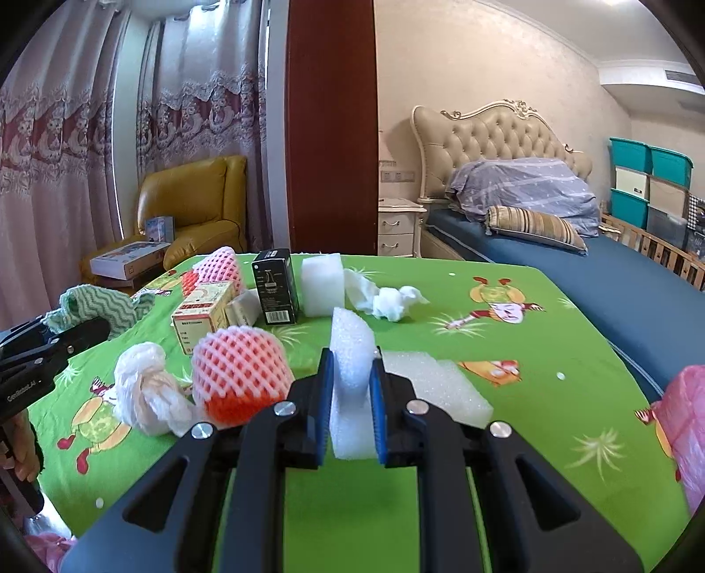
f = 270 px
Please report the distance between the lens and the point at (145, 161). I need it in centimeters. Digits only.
145.2

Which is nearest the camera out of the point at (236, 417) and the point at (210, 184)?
point at (236, 417)

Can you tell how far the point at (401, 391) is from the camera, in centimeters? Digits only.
9.3

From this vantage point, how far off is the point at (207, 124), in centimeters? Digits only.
147.9

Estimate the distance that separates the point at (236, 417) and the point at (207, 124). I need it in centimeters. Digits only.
206.4

